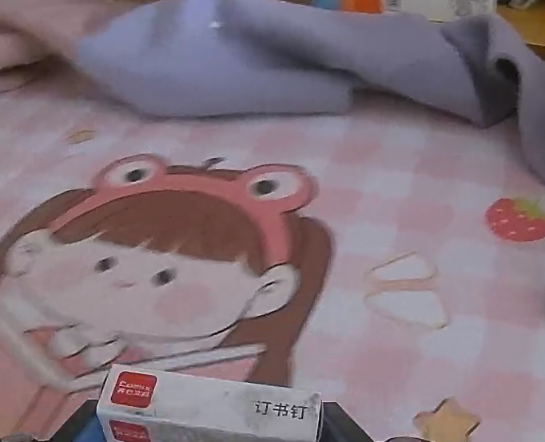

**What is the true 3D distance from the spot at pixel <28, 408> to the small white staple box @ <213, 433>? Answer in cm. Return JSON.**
{"value_cm": 15.5}

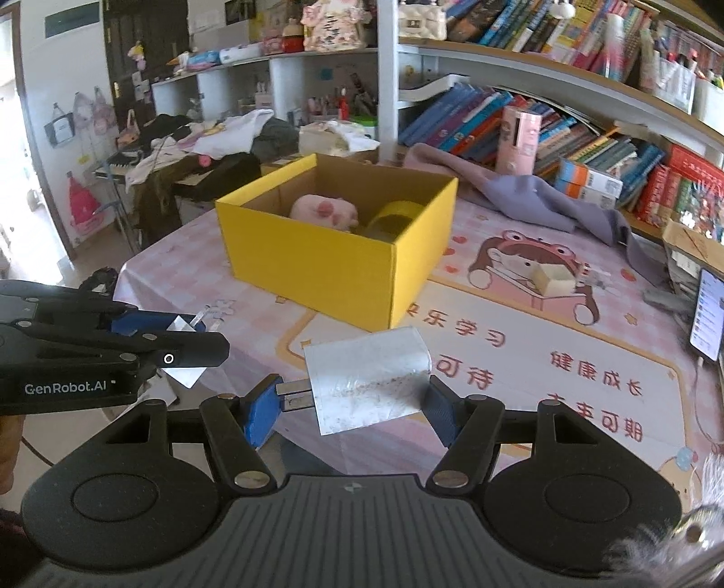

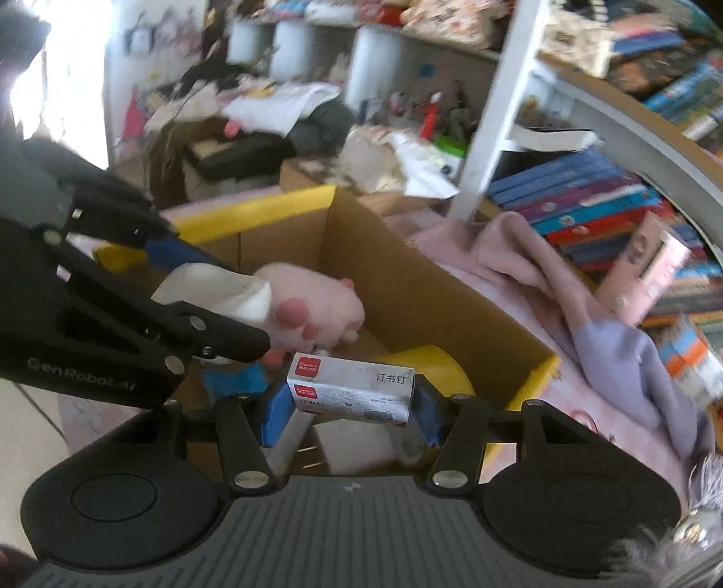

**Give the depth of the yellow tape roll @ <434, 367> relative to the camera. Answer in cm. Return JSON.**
{"value_cm": 21.3}

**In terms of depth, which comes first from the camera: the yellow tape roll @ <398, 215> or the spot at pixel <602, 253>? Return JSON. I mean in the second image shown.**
{"value": "yellow tape roll @ <398, 215>"}

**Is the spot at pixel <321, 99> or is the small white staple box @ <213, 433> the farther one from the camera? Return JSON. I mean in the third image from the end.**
{"value": "spot at pixel <321, 99>"}

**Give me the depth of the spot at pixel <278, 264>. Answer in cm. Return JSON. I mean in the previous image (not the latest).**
{"value_cm": 38.2}

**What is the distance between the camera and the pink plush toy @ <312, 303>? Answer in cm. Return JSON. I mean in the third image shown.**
{"value_cm": 24.4}

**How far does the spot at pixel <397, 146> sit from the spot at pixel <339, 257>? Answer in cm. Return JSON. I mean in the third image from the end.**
{"value_cm": 10.7}

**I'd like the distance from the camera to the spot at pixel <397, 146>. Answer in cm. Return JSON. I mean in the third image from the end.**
{"value_cm": 36.9}

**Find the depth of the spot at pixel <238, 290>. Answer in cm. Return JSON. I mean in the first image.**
{"value_cm": 28.6}

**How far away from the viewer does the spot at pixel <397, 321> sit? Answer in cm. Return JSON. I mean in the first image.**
{"value_cm": 26.2}

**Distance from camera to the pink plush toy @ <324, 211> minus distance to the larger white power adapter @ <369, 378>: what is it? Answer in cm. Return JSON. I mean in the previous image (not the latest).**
{"value_cm": 33.4}

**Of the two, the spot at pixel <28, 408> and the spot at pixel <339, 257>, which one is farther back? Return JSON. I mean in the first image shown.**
{"value": "spot at pixel <339, 257>"}

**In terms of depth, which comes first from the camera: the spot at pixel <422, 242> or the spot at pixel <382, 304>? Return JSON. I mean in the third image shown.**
{"value": "spot at pixel <382, 304>"}

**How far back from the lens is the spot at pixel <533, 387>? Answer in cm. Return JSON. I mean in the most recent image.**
{"value_cm": 17.3}

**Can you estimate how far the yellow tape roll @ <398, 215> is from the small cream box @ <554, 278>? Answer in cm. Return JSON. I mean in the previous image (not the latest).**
{"value_cm": 23.0}

